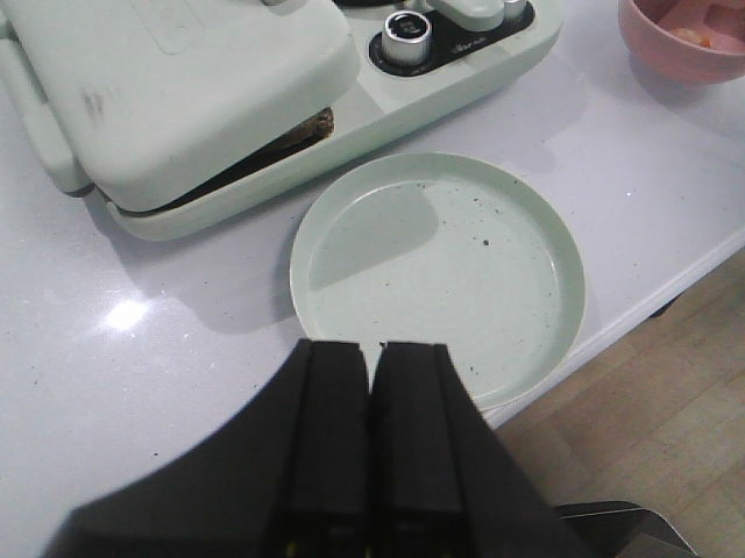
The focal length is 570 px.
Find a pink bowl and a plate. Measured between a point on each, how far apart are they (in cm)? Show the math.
Pink bowl: at (645, 20), depth ≈ 42.1 cm
Plate: at (425, 247), depth ≈ 38.4 cm
Difference in the image plane ≈ 23.4 cm
Depth difference = 42.1 - 38.4 = 3.7 cm
Straight-line distance = sqrt(difference in the image plane^2 + depth difference^2) = sqrt(23.4^2 + 3.7^2) = 23.7 cm
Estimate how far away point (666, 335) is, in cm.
115.4
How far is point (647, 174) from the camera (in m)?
0.43
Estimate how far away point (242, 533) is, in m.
0.06
